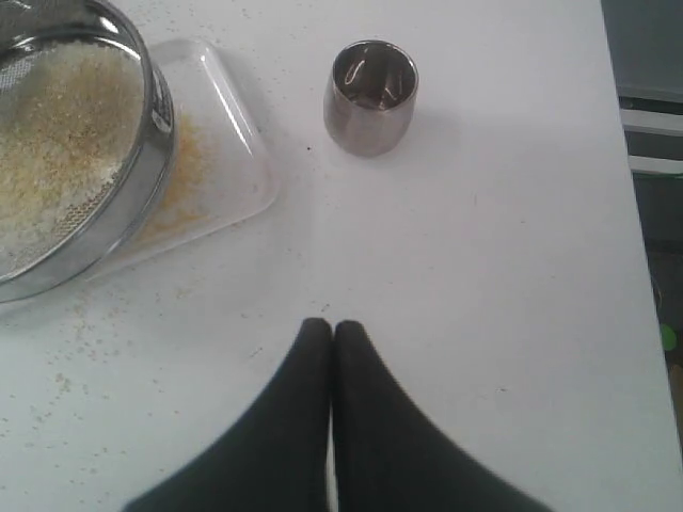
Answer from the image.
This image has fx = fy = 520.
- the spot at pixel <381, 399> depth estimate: 8cm
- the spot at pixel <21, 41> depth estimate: 39cm
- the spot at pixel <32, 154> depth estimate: 38cm
